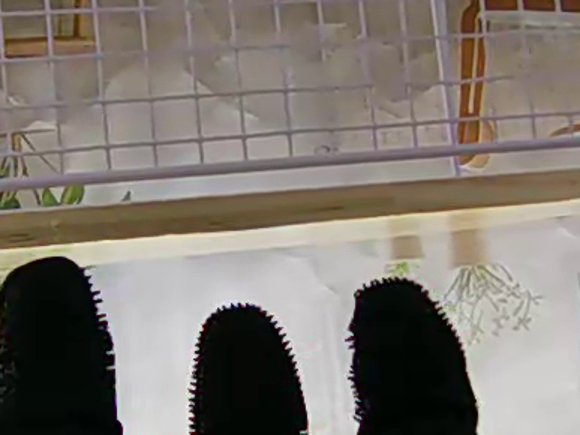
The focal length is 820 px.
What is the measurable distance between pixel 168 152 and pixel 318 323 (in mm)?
196

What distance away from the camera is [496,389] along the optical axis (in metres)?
0.704

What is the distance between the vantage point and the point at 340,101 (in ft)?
2.430

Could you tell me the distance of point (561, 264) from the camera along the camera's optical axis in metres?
0.734

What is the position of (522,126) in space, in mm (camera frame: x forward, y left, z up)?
(757, -213, 83)

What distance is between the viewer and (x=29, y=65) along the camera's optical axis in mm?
708

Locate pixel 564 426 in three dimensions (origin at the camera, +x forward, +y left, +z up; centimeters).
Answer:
(70.6, -23.7, -18.1)

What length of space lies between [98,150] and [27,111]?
0.070 m

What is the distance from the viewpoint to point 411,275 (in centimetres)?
71.4

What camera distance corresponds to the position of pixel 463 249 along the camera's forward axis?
2.377ft

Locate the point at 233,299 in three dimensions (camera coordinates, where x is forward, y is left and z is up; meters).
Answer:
(0.709, 0.049, -0.071)

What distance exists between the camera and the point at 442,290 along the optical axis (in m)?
0.715

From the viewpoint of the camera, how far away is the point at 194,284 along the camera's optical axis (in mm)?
689

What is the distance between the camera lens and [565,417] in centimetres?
70.7
